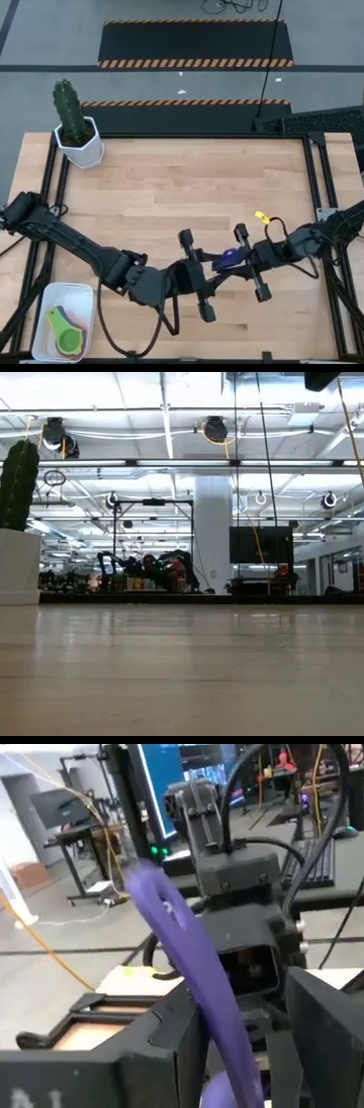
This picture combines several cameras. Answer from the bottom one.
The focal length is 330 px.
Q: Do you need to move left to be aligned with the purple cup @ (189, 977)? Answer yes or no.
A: yes
